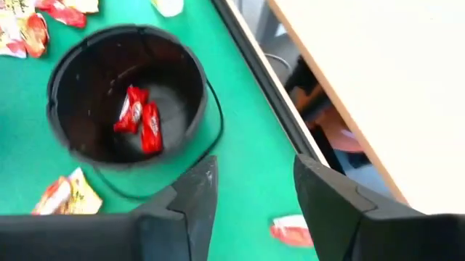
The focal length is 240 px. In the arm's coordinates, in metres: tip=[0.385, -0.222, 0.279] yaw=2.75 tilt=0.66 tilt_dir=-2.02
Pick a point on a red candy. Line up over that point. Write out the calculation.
Red candy: pixel (290, 231)
Going straight down, the gripper lands at: (229, 193)
Error right in the picture ≈ 0.091 m
Error up in the picture ≈ -0.055 m
Picture right, in the arm's axes = (cos(yaw), sin(yaw)) = (cos(2.75), sin(2.75)) = (-0.924, 0.382)
Picture up, in the arm's axes = (-sin(yaw), cos(yaw)) = (-0.382, -0.924)
Move = error right × picture right + error up × picture up = 0.091 × (-0.924, 0.382) + (-0.055) × (-0.382, -0.924) = (-0.063, 0.086) m
Goal = tip + move = (0.385, -0.222) + (-0.063, 0.086) = (0.322, -0.136) m
Length of the move = √((-0.063)² + 0.086²) = 0.107 m
Lined up before moving (within 0.02 m)? 0.107 ≥ 0.02, so no
